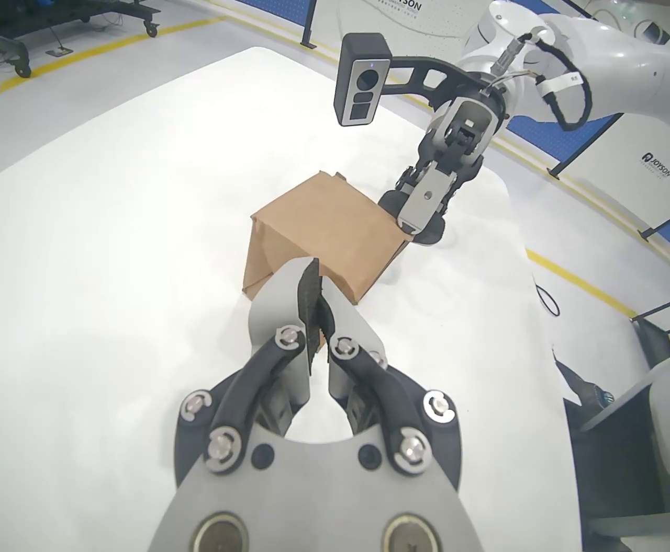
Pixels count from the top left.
[INFO] depth of the surface at (x=215, y=274): 8.1 inches
[INFO] farther-by the surface at (x=560, y=316) vs the surface at (x=82, y=158): 42.5 inches
[INFO] estimated depth of the surface at (x=216, y=345): 7.0 inches
[INFO] the surface at (x=444, y=13) compared to the surface at (x=189, y=438), nearer: the surface at (x=189, y=438)
[INFO] the surface at (x=80, y=45) distance from lens: 53.4 inches
